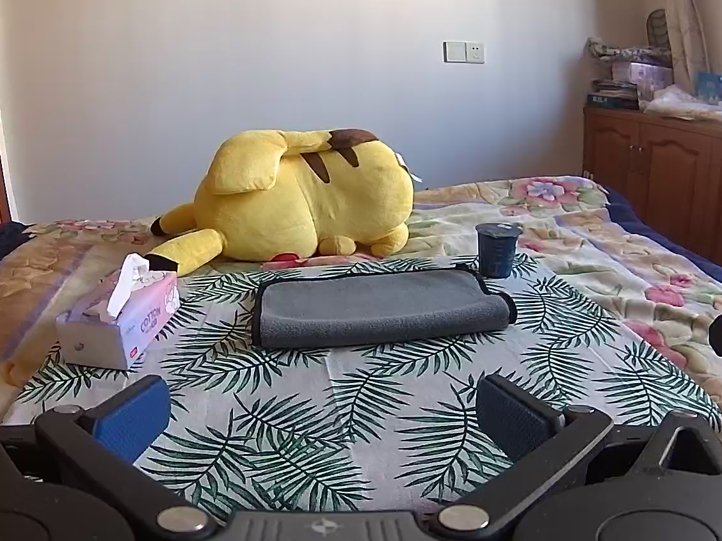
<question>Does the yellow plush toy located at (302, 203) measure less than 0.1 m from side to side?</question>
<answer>No</answer>
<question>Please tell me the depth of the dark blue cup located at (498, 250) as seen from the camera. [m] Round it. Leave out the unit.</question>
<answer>0.63</answer>
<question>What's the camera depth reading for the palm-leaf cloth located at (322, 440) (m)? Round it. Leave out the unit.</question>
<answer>0.36</answer>
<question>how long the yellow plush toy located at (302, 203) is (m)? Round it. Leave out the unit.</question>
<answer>0.38</answer>
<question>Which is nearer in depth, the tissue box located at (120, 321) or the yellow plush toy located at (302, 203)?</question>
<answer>tissue box</answer>
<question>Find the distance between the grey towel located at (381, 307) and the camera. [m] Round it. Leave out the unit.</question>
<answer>0.54</answer>
